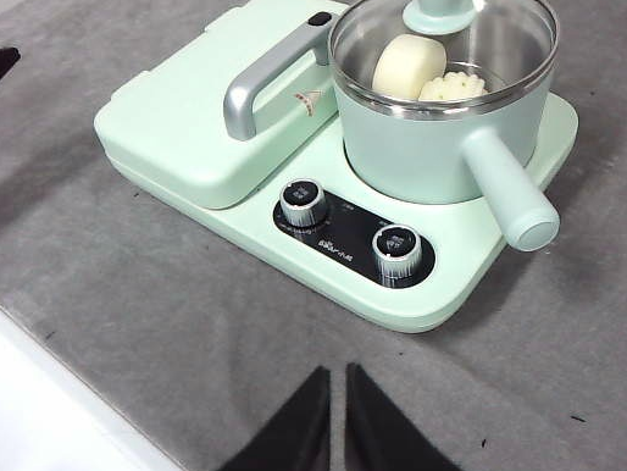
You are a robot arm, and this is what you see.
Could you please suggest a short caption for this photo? Mint green countertop cooking appliance
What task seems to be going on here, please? It looks like food is being prepared or handled at a small kitchen appliance.
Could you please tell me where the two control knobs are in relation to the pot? The knobs are on the black panel next to the pot.
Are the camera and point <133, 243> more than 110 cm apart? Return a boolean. false
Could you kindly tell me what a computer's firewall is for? Blocking unwanted network traffic
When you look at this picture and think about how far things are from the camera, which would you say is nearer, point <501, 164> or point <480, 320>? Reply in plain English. When point <501, 164> and point <480, 320> are compared by distance to the camera, the closer is point <501, 164>.
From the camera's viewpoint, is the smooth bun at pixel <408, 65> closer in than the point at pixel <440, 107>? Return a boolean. false
